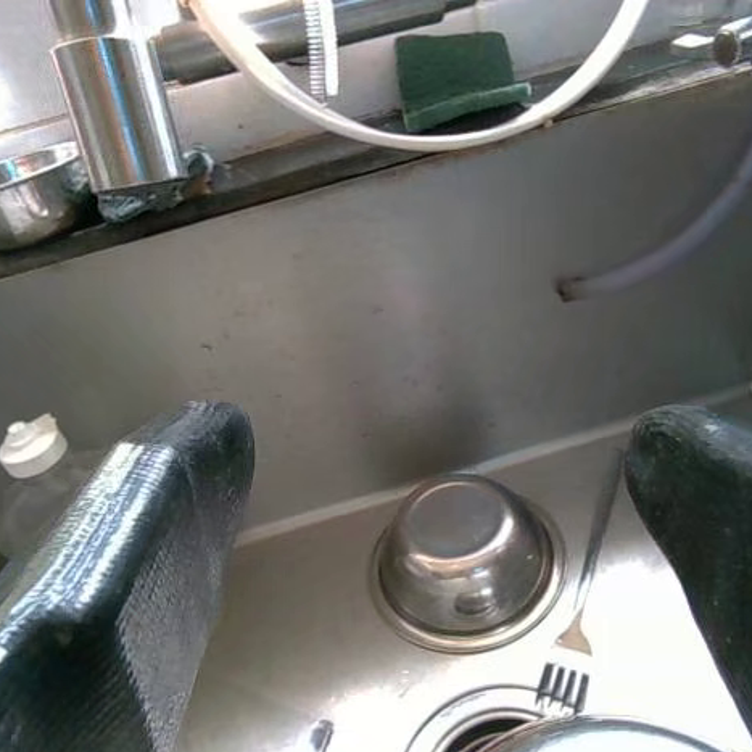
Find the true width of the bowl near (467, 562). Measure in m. 0.100 metres
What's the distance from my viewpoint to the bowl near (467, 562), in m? 0.361 metres
